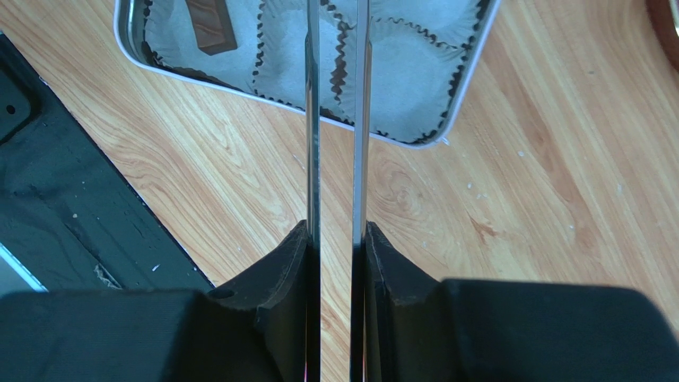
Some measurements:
- Depth estimate for the spot at <69, 28>, please.
- 22.9 cm.
- How far is it from the spot at <614, 255> over to the spot at <452, 241>?
- 12.0 cm.
- Not the pixel distance, the real one: how far is the spot at <644, 121> from the tin at <417, 92>?
- 15.9 cm.
- Depth of the spot at <501, 191> from the viewer?
- 24.3 cm.
- Could you estimate how far the spot at <580, 267> is from the camera?
- 25.6 cm.
- Find the depth of the tin at <417, 92>.
- 20.1 cm.
